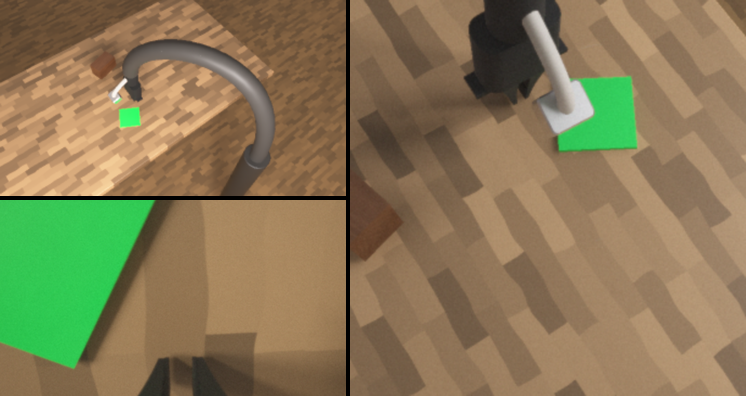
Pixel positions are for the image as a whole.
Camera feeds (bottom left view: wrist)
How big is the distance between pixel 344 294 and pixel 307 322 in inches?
0.65

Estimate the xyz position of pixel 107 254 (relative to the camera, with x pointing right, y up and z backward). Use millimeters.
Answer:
(-20, 13, -80)

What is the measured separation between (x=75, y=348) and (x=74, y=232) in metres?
0.04

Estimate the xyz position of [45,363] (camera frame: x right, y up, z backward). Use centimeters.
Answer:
(-4.8, -2.5, -10.0)

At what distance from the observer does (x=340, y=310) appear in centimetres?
9.5

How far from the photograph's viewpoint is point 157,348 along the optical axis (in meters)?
0.10

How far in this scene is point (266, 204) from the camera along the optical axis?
79 millimetres

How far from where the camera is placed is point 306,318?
96 mm

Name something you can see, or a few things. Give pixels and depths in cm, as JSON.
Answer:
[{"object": "tile", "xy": [49, 251], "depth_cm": 7.9}]

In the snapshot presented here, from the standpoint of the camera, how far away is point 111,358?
100 mm

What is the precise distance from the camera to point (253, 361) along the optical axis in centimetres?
10.3

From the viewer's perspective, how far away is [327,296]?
93 millimetres

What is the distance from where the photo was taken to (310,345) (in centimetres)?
10.1
